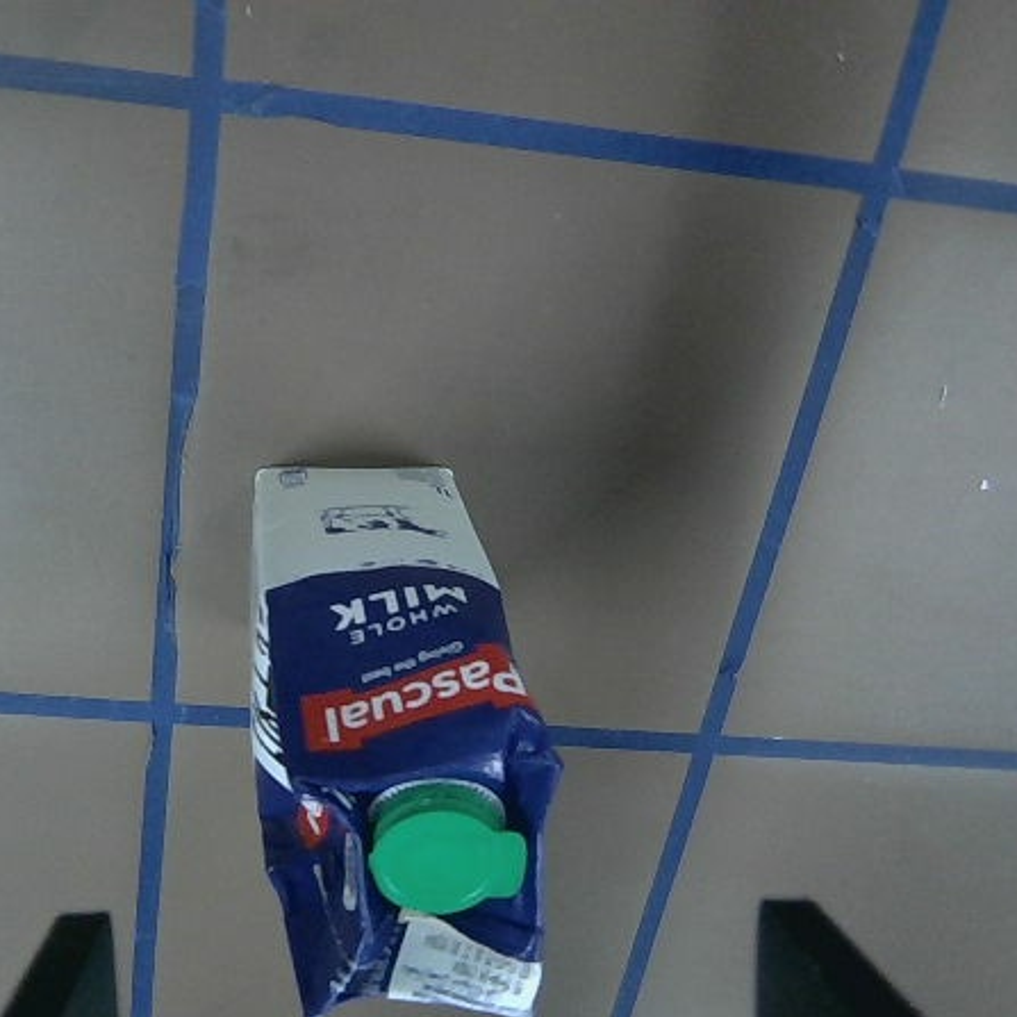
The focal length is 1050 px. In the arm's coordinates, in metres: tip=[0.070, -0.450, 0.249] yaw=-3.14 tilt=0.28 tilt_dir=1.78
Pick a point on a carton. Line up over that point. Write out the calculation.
Carton: pixel (397, 729)
Spot straight below the gripper: (360, 560)
Error right in the image ≈ 0.004 m
Error up in the image ≈ -0.017 m
Image right, in the arm's axes = (cos(yaw), sin(yaw)) = (cos(-3.14), sin(-3.14)) = (-1.000, -0.002)
Image up, in the arm's axes = (-sin(yaw), cos(yaw)) = (0.002, -1.000)
Move = error right × image right + error up × image up = 0.004 × (-1.000, -0.002) + (-0.017) × (0.002, -1.000) = (-0.004, 0.017) m
Target = tip + move = (0.070, -0.450) + (-0.004, 0.017) = (0.066, -0.433) m
Distance to move = √((-0.004)² + 0.017²) = 0.017 m
Already lined up (within 0.02 m)? 0.017 < 0.02, so yes
